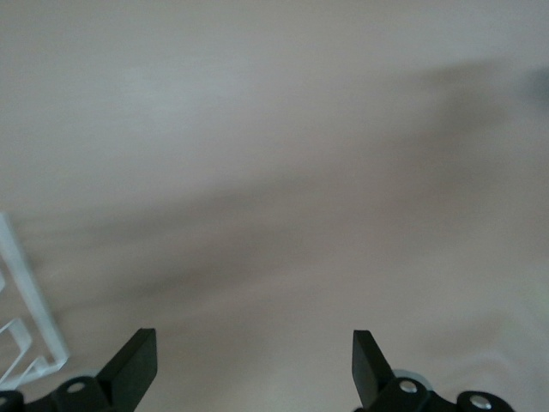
What's the z-distance of the spot at pixel column 342, row 215 from the camera?

I'd say 54.1 cm.

Is the spot at pixel column 412, row 226 or is the spot at pixel column 54, row 142 the farther one from the camera?

That's the spot at pixel column 412, row 226.

Estimate how far the spot at pixel column 210, row 223 lies from the spot at pixel column 218, row 269 in the physical scene.

7.4 cm or so.

What's the z-distance of the spot at pixel column 437, row 68 from the camera?

Roughly 53.1 cm from the viewpoint.

If you measured from the camera, would the spot at pixel column 450, row 344 or the spot at pixel column 210, row 223 be closer?

The spot at pixel column 210, row 223 is the nearer one.

Please tell me the depth of the spot at pixel column 218, row 269 as seen from the camera.

It's 50.7 cm away.

What's the spatial distance between the spot at pixel column 437, row 68 and the spot at pixel column 54, row 142?

I get 57.1 cm.

What is the distance between the spot at pixel column 412, row 226 and the spot at pixel column 450, row 344, measured point to point?

~27.6 cm

